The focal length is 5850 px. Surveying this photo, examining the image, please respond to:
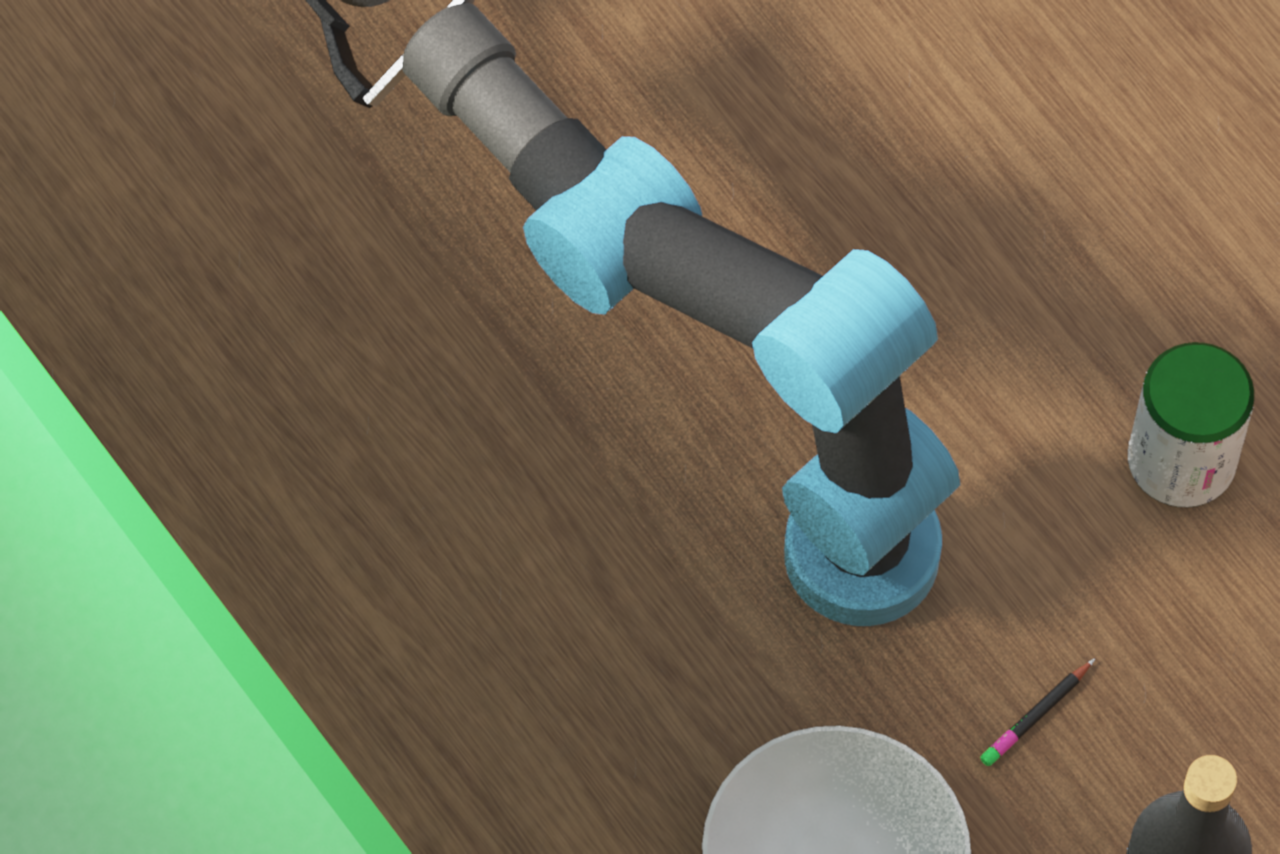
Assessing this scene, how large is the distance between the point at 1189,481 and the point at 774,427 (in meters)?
0.284

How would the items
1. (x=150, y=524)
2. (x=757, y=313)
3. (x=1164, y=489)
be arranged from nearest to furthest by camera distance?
(x=150, y=524), (x=757, y=313), (x=1164, y=489)

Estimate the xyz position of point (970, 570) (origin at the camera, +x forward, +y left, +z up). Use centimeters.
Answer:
(392.2, -22.1, -9.6)

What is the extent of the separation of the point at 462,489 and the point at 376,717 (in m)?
0.175

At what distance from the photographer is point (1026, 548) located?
393.0cm

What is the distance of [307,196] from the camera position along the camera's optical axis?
13.226ft

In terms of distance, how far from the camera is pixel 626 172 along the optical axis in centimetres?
375.4

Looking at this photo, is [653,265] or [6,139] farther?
[6,139]

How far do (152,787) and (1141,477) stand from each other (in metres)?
0.729

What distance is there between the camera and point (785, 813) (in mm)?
3836

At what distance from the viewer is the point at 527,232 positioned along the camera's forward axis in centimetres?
378.0

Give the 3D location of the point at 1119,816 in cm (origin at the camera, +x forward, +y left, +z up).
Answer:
(384.9, -31.5, -25.6)

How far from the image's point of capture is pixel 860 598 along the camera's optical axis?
3.874 m

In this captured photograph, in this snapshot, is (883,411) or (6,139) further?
(6,139)

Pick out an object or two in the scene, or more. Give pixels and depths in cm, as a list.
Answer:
- pen (1034, 715): 386.9 cm

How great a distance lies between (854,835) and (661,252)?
414 millimetres

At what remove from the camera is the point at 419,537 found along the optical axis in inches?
154.46

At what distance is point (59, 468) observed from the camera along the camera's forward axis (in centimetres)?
333.1
